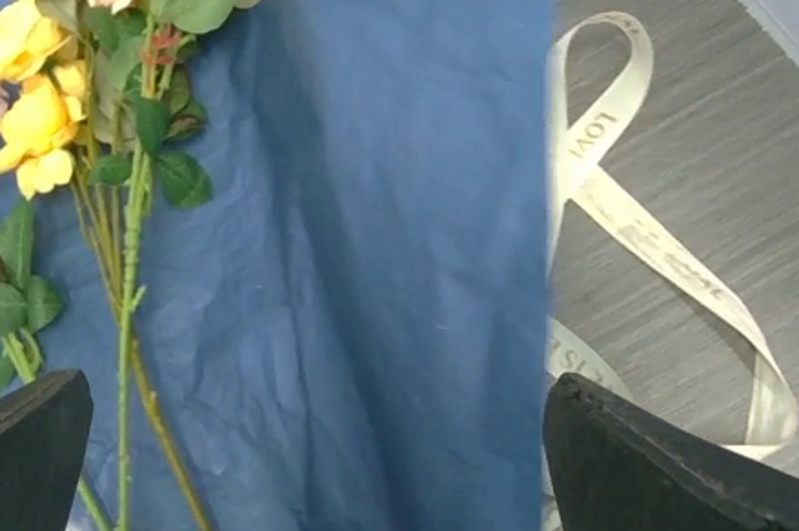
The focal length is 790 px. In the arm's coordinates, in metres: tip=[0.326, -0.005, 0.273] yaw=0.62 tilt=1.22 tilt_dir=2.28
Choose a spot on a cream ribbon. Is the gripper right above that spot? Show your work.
Cream ribbon: at (583, 140)
Spot straight below the gripper: (438, 498)
Gap right in the picture ~ 0.088 m
Gap up in the picture ~ 0.187 m
Picture right, in the arm's axes = (cos(yaw), sin(yaw)) = (cos(0.62), sin(0.62)) = (0.814, 0.581)
Picture up, in the arm's axes = (-sin(yaw), cos(yaw)) = (-0.581, 0.814)
Move = gap right * picture right + gap up * picture up = 0.088 * (0.814, 0.581) + 0.187 * (-0.581, 0.814) = (-0.037, 0.203) m
Target = tip + move = (0.326, -0.005) + (-0.037, 0.203) = (0.289, 0.198) m
Length of the move = sqrt((-0.037)**2 + 0.203**2) = 0.206 m
Lined up (within 0.02 m)? 0.206 >= 0.02, so no
